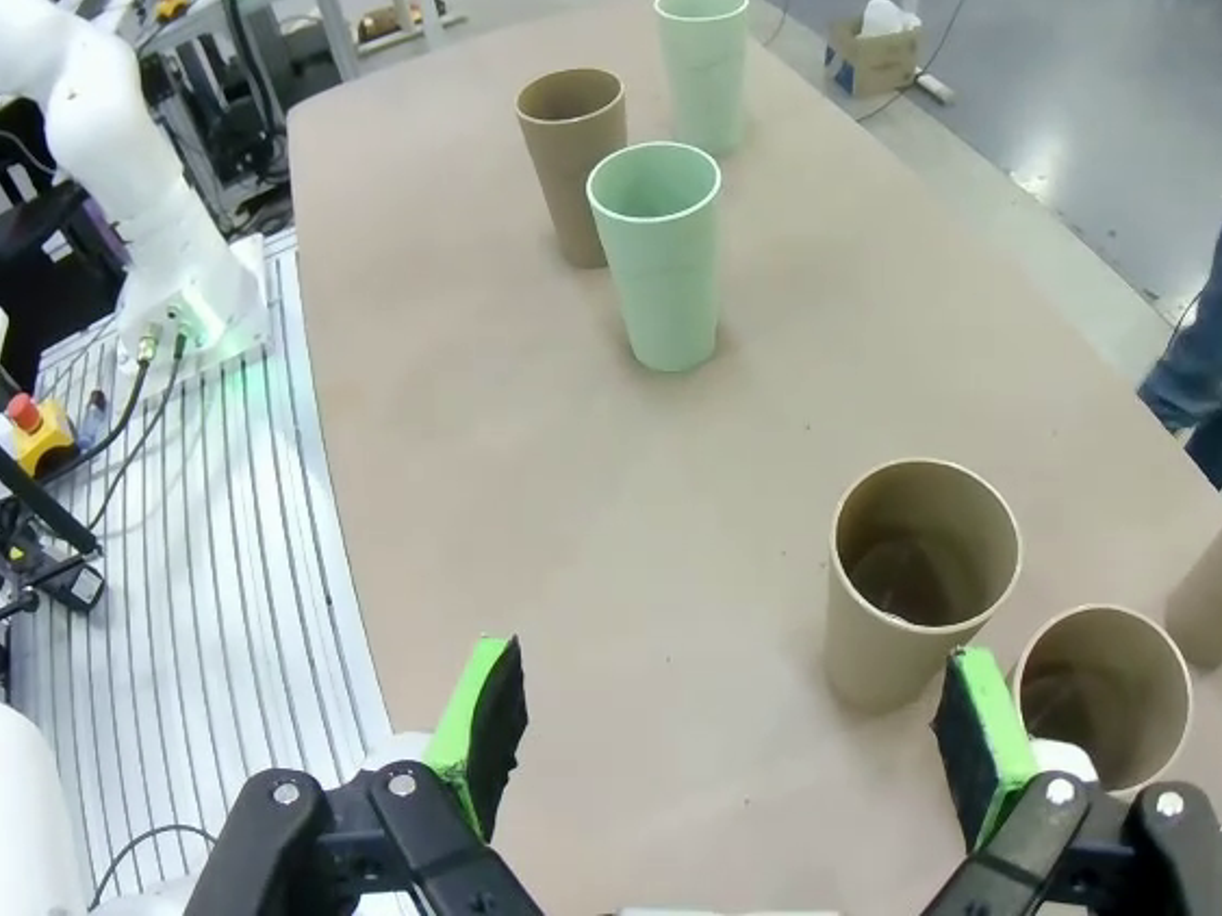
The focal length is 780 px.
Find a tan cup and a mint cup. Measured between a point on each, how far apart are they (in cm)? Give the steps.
Tan cup: at (578, 124), depth ≈ 55.1 cm
Mint cup: at (650, 189), depth ≈ 54.4 cm
Difference across the image ≈ 7.7 cm
Depth difference = 55.1 - 54.4 = 0.7 cm
Total distance = √(difference across the image² + depth difference²) = √(7.7² + 0.7²) = 7.7 cm
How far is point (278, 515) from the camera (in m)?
0.716
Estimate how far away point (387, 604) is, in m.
0.503
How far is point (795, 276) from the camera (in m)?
0.660
